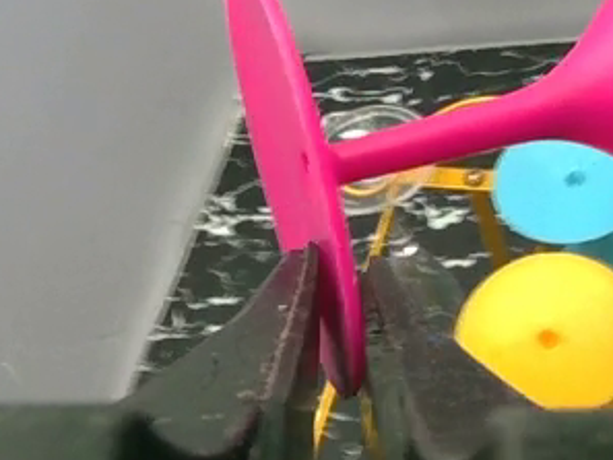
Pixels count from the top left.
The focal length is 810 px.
Quick one: depth of point column 585, row 390 in millimetres?

305

How far is point column 155, row 308 from me, looking through this camera in millimetres?

877

Of point column 221, row 153 and point column 112, row 217, which sits deeper in the scene?

point column 221, row 153

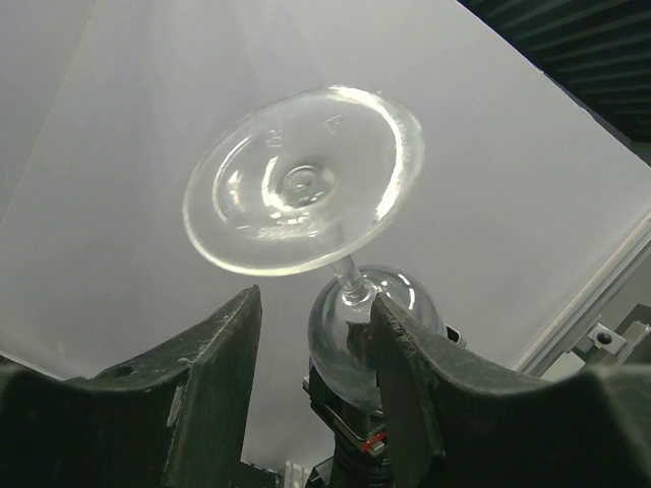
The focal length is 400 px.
Quick one: depth of point column 183, row 120 in millimetres?

661

How far is point column 532, row 40 from me, looking through this camera in millimetres?

2944

Of point column 157, row 322 and point column 209, row 381, which sits deeper in the scene?

point column 157, row 322

